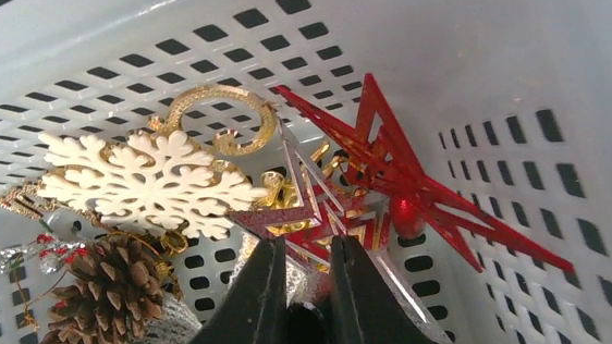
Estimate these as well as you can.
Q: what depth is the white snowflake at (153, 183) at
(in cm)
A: 15.3
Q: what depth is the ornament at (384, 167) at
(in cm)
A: 12.2
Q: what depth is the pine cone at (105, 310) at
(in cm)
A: 16.0
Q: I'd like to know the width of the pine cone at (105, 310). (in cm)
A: 4.8
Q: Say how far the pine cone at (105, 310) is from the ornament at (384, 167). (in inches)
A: 4.7
